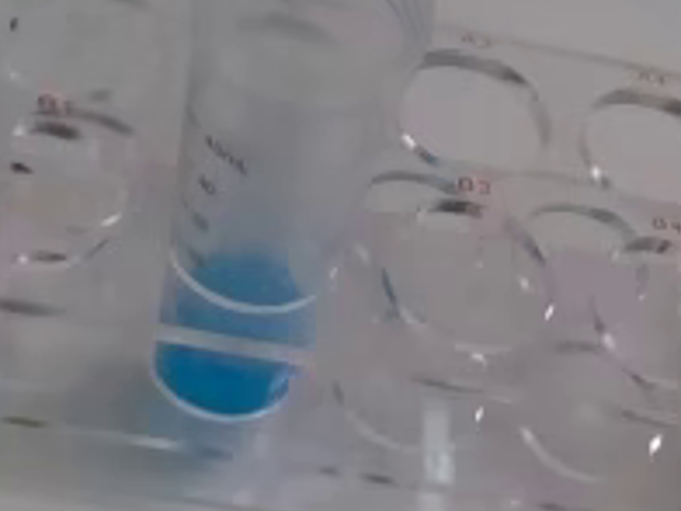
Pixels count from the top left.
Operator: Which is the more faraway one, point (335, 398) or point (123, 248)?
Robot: Point (335, 398).
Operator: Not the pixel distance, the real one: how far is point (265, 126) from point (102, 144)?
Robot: ~41 mm.
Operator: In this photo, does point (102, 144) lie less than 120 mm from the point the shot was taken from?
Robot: No.
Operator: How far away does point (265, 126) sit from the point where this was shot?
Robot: ~171 mm.
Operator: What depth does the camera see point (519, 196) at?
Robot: ~212 mm.
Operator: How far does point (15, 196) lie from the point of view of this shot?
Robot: ~192 mm.
